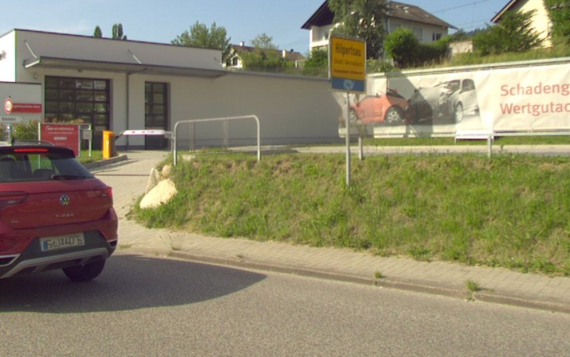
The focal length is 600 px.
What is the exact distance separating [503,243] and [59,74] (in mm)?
28662

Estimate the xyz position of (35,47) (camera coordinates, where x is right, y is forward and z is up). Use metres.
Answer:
(-13.15, 30.37, 6.69)

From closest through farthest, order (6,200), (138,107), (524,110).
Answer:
(6,200) → (524,110) → (138,107)

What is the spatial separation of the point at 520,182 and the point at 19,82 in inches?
1098

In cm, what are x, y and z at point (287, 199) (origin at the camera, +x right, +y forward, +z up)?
(2, 956, -31)

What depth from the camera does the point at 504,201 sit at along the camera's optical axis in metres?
7.95

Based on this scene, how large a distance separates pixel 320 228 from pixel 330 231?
18cm

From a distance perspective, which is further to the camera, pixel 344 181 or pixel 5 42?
pixel 5 42

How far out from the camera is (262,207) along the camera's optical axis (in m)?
9.60

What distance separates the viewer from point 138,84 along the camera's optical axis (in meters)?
34.4

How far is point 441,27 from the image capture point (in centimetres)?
7520

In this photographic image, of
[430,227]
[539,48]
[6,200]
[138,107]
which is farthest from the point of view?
[539,48]

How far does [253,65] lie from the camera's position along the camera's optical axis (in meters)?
67.7

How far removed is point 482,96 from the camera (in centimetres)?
887

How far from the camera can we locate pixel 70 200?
16.3 feet

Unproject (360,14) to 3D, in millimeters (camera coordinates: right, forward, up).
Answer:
(7644, 62175, 16283)

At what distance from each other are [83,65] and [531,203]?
26228 mm

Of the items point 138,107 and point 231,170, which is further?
point 138,107

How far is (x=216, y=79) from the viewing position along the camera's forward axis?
1465 inches

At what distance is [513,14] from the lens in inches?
1970

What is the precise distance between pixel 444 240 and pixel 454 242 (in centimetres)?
21

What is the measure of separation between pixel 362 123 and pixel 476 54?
43694mm

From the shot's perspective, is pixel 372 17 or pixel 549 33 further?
pixel 372 17
